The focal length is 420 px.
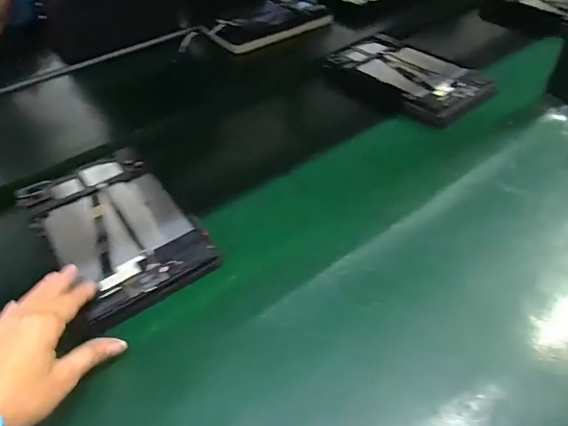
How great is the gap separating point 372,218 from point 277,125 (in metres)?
0.619

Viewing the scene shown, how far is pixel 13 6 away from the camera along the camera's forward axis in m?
0.926

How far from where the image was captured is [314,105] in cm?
101.1

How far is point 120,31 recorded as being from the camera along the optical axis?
2.912ft

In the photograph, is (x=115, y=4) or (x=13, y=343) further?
(x=115, y=4)

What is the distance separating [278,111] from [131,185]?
0.593 meters

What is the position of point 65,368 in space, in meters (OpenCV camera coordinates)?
(-0.168, 0.120, 0.322)

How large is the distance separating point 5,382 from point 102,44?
0.777 meters

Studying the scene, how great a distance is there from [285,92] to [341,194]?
562mm

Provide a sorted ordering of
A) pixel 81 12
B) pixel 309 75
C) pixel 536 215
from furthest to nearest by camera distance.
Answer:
1. pixel 309 75
2. pixel 81 12
3. pixel 536 215

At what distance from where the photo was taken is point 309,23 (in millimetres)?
848

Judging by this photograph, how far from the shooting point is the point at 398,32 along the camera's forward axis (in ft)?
3.252

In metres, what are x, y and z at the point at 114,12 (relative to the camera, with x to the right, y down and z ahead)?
(-0.349, -0.413, 0.864)

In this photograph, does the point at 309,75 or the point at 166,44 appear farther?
the point at 309,75

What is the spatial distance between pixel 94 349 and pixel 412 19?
3.235 feet

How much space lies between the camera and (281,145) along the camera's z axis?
3.560 ft

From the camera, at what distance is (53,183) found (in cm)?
52.7

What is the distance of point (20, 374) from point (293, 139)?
0.859 metres

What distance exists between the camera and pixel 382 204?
0.519 metres

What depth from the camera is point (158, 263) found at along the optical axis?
424 millimetres

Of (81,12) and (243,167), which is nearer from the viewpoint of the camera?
(81,12)

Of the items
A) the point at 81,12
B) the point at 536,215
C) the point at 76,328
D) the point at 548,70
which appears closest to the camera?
the point at 76,328

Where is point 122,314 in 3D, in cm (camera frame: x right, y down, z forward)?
(-15.3, 9.6, 39.7)
